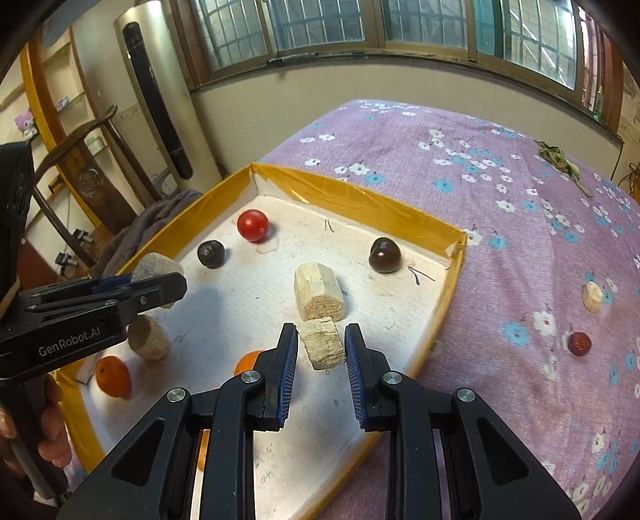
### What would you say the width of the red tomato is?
Around 29 mm across.

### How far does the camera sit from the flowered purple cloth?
Roughly 128 mm from the viewpoint.

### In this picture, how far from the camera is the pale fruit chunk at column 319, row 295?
148 mm from the camera.

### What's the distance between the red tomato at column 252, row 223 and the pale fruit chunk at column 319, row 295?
Around 102 mm, point to point.

